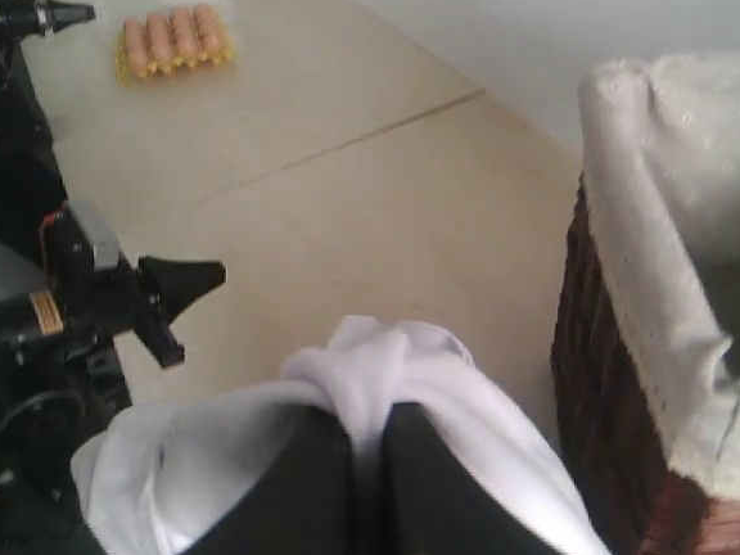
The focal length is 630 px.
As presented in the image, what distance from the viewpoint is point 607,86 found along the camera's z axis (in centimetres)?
42.2

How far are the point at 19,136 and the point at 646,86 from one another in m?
1.06

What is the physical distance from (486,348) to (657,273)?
43.0cm

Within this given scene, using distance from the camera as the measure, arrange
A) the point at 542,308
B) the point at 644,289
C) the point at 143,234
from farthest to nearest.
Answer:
the point at 143,234, the point at 542,308, the point at 644,289

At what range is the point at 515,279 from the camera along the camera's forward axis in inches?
31.71

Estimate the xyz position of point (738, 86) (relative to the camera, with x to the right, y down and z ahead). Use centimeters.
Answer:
(25.3, -13.2, 43.9)

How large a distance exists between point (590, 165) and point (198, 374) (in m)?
0.51

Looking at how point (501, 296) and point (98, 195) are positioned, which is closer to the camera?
point (501, 296)

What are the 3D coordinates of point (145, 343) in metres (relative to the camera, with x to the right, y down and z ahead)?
(-0.196, 0.058, 0.557)

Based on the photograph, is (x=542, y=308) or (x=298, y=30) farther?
(x=298, y=30)

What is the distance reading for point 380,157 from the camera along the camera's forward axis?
101.0cm

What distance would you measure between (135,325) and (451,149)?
0.61 m

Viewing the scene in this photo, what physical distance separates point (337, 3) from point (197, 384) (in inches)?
41.79

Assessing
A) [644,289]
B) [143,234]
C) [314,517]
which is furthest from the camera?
[143,234]

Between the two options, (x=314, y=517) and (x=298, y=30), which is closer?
(x=314, y=517)

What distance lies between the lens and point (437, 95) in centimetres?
113.2

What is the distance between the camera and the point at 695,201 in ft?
1.65

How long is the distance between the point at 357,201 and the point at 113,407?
436 mm

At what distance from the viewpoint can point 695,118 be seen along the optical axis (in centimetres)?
45.3

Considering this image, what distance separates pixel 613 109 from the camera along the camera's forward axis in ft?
1.34

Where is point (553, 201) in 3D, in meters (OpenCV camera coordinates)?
(0.260, -0.109, 0.903)

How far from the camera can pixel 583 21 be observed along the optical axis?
0.83 metres

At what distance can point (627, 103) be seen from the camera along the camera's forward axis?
1.407 feet
